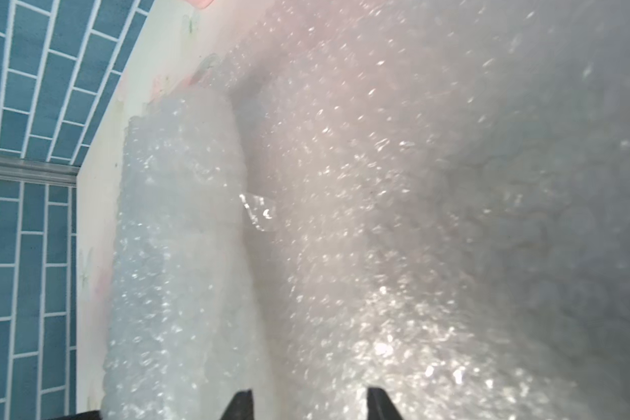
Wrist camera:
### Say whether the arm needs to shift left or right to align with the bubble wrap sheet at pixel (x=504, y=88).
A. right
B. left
A

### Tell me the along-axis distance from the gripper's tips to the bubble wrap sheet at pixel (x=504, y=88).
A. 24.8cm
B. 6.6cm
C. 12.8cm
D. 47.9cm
B

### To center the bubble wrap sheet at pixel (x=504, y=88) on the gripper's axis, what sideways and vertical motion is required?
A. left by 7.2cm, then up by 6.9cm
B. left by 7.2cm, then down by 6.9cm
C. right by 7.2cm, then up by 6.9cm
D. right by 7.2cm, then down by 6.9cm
C

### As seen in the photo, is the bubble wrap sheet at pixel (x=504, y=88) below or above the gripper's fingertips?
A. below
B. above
B

